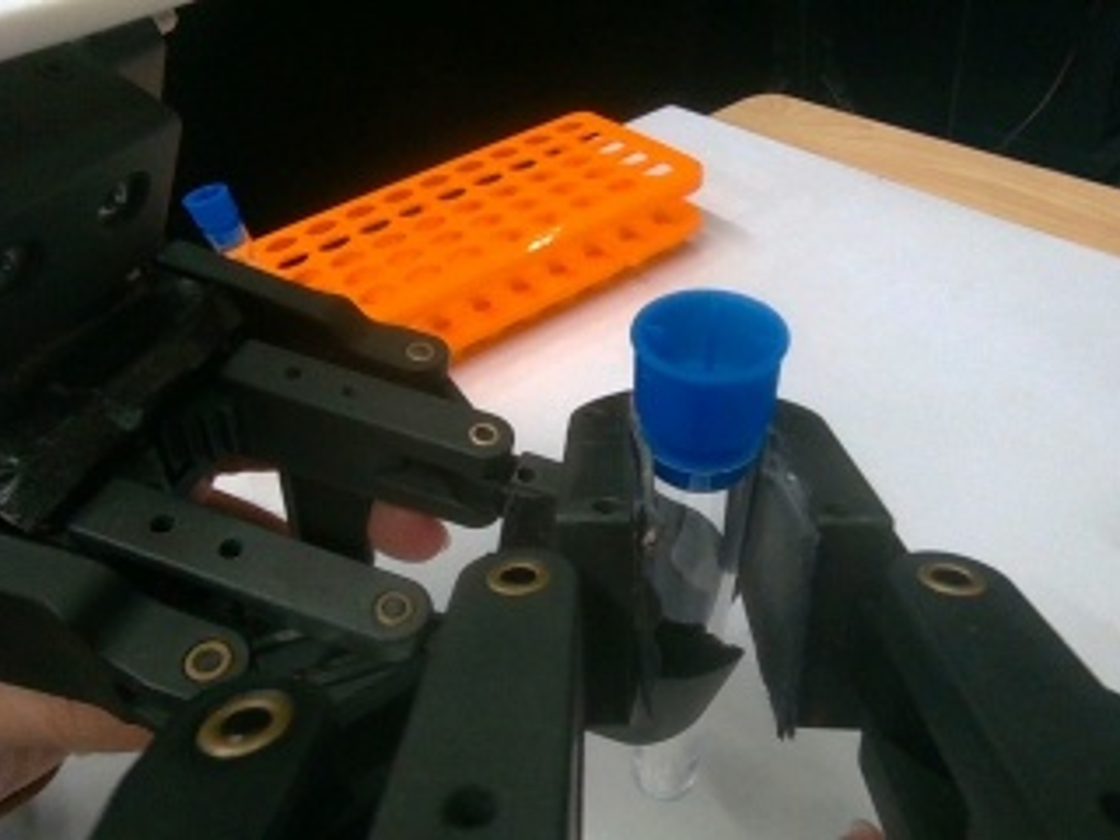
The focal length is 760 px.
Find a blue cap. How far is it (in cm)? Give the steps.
Pixel: (712, 341)
Edges: (710, 292), (710, 488)
Apparent size = 488 - 292 = 196 px
Actual size ~ 1.8 cm
Distance = focal length * actual size / apparent size = 760 * 1.8 / 196 = 7.0 cm
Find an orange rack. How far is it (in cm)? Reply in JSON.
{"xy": [460, 253], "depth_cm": 36.3}
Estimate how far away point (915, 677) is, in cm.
6.2
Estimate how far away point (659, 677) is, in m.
0.086
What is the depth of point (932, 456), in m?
0.285
